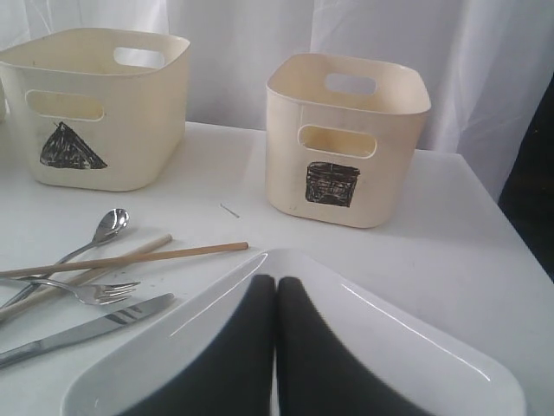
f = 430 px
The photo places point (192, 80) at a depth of 0.768 m.
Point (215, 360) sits 0.074 m from the camera.
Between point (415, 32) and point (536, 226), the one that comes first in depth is point (415, 32).
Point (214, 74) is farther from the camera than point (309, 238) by 0.292 m.
